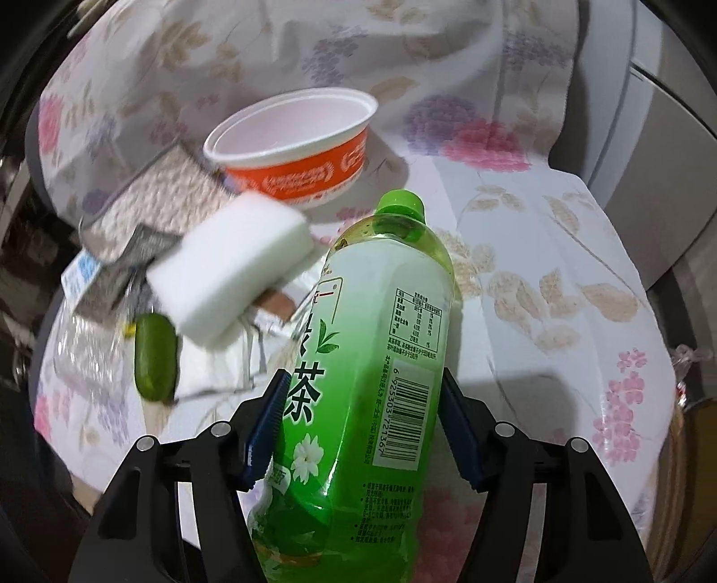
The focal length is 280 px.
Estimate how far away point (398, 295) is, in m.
0.098
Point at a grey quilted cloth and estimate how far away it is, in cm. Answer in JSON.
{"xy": [157, 197], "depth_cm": 16.8}
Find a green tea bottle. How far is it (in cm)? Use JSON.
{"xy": [371, 367], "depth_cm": 8.6}
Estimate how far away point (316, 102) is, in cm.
21.1
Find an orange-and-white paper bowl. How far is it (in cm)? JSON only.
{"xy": [295, 148], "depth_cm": 14.9}
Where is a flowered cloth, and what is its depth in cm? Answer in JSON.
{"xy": [559, 278], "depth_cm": 15.0}
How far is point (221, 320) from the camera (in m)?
0.143
